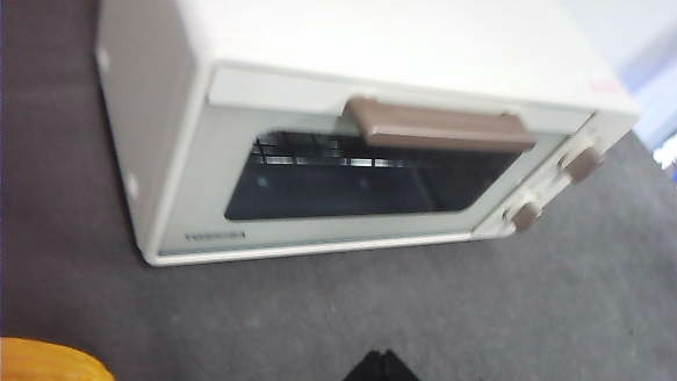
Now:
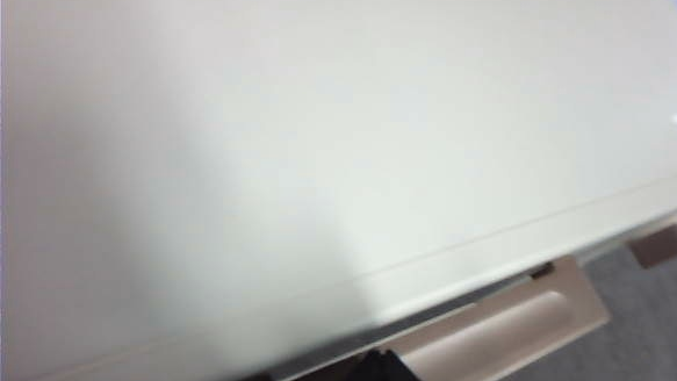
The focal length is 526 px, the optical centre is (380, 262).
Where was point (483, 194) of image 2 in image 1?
[470, 68]
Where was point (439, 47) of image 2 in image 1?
[447, 14]
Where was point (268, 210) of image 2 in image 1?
[375, 42]
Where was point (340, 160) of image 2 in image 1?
[404, 37]
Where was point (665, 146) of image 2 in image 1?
[571, 83]
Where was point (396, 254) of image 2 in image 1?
[429, 73]
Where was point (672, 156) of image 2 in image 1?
[575, 87]
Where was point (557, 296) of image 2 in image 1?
[509, 128]
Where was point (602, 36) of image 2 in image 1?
[535, 34]
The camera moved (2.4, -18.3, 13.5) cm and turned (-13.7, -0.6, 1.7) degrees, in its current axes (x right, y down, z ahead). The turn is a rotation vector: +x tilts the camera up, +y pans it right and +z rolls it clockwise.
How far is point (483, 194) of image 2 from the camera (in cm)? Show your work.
Match in image 1: (470, 68)
Lens distortion: small
Corrected for the turn = (470, 68) rotated by (13.7, 0.6, -1.7) degrees = (479, -96)
Parallax in y = -96 - 194 = -290 px
Pixels from centre = -96 - 262 = -358 px
Depth = (focal length * move down - pixels from centre * move ahead) / parallax = (526 * (-18.3) - (-358) * 13.5) / (-290) = (-9625.8 - (-4833)) / (-290) = -4792.8 / (-290) = 16.5 cm
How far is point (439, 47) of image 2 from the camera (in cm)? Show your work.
Match in image 1: (447, 14)
Lens distortion: small
Corrected for the turn = (447, 14) rotated by (13.7, 0.6, -1.7) degrees = (453, -166)
Parallax in y = -166 - 47 = -213 px
Pixels from centre = -166 - 262 = -428 px
Depth = (focal length * move down - pixels from centre * move ahead) / parallax = (526 * (-18.3) - (-428) * 13.5) / (-213) = (-9625.8 - (-5778)) / (-213) = -3847.8 / (-213) = 18.1 cm
